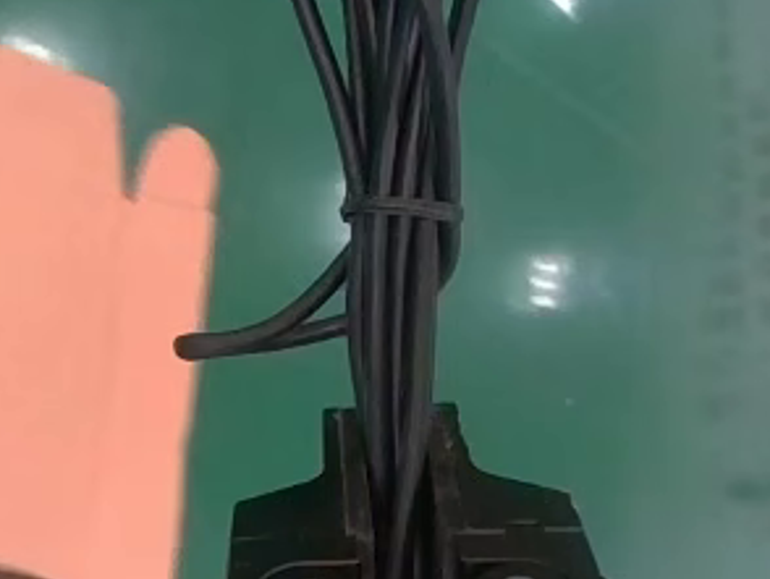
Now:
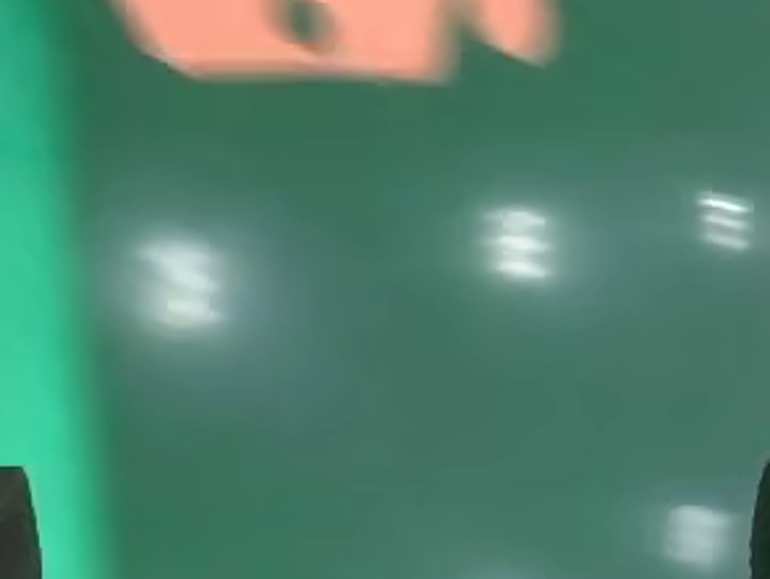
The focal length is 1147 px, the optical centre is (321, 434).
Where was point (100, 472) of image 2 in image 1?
out of view
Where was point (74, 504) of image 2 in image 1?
out of view
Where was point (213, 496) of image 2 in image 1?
out of view
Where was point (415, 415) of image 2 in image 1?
out of view
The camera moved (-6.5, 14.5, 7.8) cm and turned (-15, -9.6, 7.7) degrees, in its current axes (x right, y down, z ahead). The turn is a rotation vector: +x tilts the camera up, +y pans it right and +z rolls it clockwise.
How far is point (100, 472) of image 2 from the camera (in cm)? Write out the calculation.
In image 1: out of view, so can't triangulate
Depth by eye: about 49.0 cm
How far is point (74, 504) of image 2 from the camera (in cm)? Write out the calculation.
In image 1: out of view, so can't triangulate
Depth by eye: about 48.1 cm
